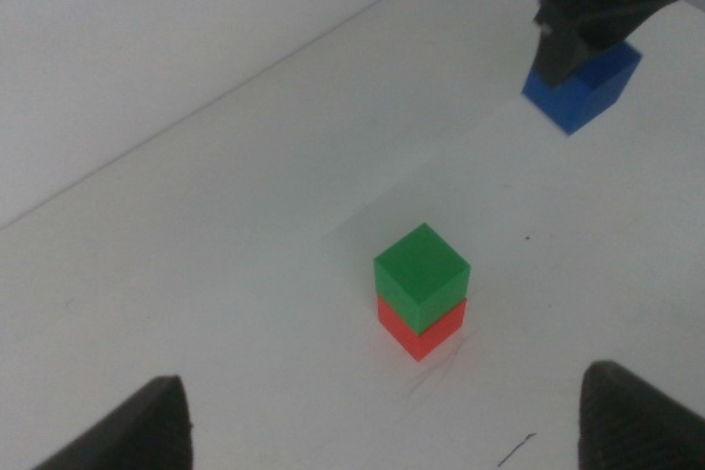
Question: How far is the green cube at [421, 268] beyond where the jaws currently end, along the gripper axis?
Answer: ~301 mm

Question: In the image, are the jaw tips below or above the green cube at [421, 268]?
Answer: below

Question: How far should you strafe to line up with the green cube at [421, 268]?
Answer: 31 mm right

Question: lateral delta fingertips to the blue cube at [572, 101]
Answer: 131 mm right

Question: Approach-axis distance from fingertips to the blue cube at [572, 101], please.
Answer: ~332 mm

